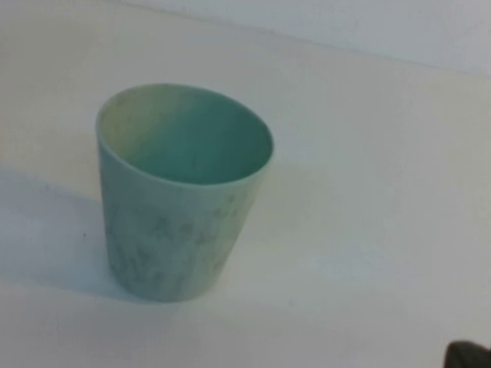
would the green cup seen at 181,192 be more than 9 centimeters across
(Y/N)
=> N
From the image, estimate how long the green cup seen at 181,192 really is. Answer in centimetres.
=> 10.6
